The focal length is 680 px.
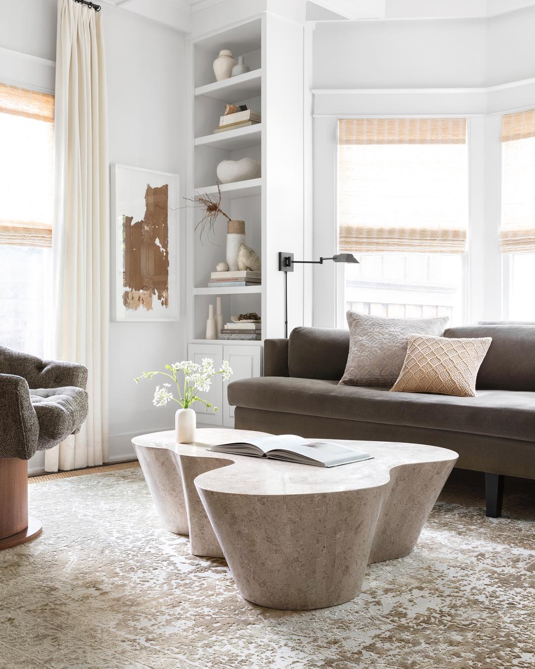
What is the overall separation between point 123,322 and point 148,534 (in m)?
2.09

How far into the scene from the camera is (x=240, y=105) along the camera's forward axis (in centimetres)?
485

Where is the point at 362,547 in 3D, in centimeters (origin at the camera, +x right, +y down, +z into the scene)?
(28, 63, 202)

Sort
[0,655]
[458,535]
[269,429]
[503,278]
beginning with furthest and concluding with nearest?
[503,278], [269,429], [458,535], [0,655]

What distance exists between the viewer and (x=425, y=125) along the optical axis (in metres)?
4.70

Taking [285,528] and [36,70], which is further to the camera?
[36,70]

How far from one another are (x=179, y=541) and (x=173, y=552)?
0.13m

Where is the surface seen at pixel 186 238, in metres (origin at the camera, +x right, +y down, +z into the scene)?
(-0.59, -0.70, 4.96)

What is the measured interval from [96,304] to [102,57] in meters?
1.55

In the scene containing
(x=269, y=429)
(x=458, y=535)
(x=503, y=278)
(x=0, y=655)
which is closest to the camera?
(x=0, y=655)

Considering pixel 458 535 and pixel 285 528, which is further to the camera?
pixel 458 535

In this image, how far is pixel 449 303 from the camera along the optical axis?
4738 mm

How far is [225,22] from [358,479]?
3.70 m

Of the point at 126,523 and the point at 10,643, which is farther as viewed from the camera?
the point at 126,523

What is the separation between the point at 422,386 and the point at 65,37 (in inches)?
115

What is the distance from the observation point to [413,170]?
15.5 ft

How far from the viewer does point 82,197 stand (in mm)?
4148

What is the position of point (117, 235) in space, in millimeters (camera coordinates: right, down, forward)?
(-983, -646, 4434)

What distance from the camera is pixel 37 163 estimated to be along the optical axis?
407 cm

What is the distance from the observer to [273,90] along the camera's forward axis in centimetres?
456

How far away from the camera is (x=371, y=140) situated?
479 centimetres

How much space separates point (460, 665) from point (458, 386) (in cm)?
184

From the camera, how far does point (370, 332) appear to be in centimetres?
388
